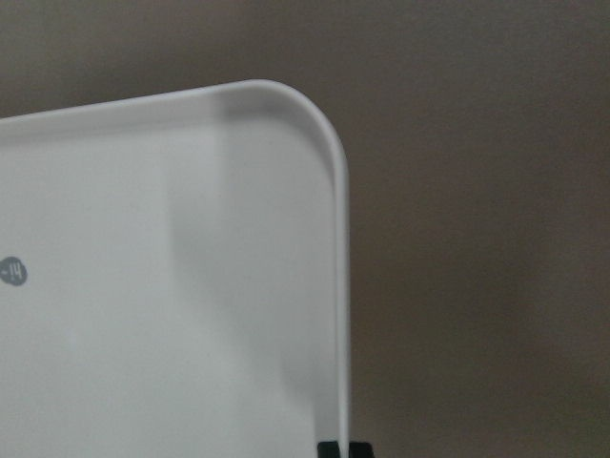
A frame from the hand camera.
pixel 408,186 camera range (cm)	25
pixel 430,193 z-depth (cm)	25
Euclidean distance pixel 571,103 to pixel 27,269 (cm)	28
pixel 27,269 depth value (cm)	21
pixel 429,194 to pixel 342,18 straight line (cm)	11
